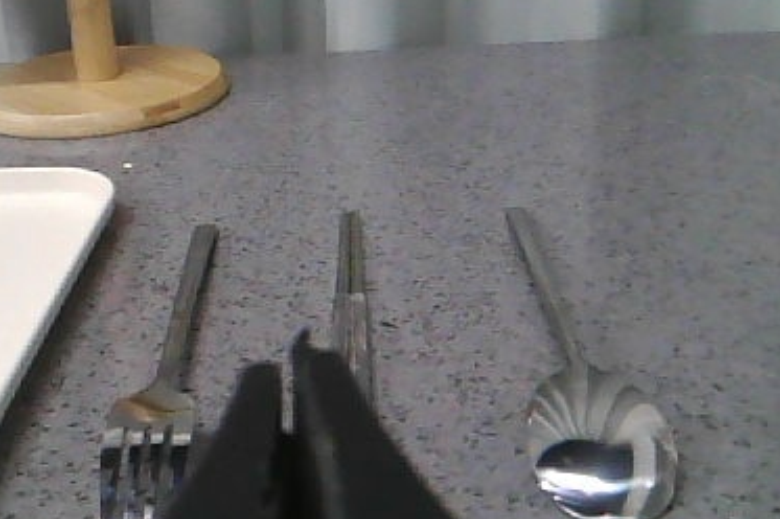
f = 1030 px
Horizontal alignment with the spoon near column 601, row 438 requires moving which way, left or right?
right
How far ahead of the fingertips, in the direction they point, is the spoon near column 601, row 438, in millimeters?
125
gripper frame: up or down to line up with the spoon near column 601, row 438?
down
